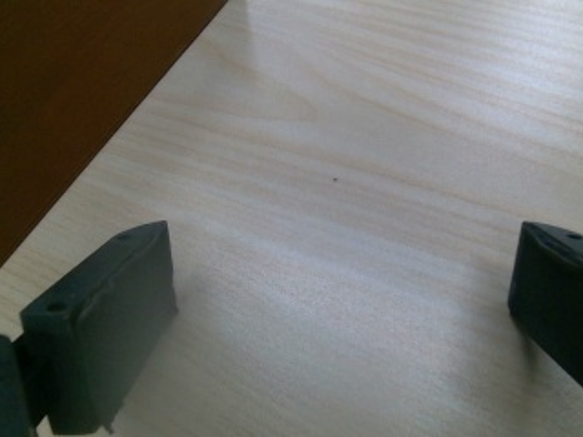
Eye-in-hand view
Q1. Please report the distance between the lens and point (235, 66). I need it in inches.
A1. 6.5 in

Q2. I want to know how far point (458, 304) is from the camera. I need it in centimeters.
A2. 11.3 cm

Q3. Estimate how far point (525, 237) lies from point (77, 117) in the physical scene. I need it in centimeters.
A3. 13.9 cm

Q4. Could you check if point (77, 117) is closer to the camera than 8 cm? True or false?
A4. False

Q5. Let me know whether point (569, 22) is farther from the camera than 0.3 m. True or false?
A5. False

